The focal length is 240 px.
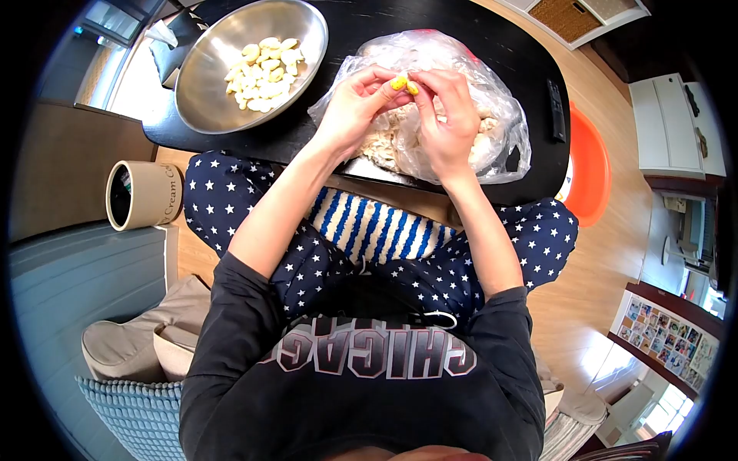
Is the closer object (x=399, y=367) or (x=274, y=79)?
(x=399, y=367)

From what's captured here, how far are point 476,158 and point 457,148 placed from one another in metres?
0.133

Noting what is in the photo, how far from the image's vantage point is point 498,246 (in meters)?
0.280

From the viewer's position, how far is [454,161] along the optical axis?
226mm

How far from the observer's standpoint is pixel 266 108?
0.299 metres

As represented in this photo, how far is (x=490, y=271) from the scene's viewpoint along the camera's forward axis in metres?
0.295

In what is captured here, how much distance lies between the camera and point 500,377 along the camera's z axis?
7.94 inches

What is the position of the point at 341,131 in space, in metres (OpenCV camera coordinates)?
(-0.030, -0.108, 0.218)

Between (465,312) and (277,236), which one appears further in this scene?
(465,312)

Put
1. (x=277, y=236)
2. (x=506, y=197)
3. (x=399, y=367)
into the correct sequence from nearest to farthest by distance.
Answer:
(x=399, y=367), (x=277, y=236), (x=506, y=197)

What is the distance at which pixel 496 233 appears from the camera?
27.6cm

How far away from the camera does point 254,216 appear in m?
0.256

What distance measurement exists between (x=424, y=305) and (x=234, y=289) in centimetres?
32.5

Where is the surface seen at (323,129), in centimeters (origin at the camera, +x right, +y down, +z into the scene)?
(-4.9, -11.4, 22.4)

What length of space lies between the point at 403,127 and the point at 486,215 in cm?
15.7

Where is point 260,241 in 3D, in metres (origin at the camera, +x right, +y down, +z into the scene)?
(-0.134, 0.003, 0.264)

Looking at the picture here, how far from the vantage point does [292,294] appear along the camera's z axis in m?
0.376

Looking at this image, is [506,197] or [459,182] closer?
[459,182]

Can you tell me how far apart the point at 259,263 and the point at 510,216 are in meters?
0.413

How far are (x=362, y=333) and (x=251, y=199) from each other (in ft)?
0.766

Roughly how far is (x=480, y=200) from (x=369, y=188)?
54.1 centimetres

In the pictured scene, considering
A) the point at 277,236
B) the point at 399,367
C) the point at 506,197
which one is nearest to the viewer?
the point at 399,367

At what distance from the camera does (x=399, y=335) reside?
25.2 cm
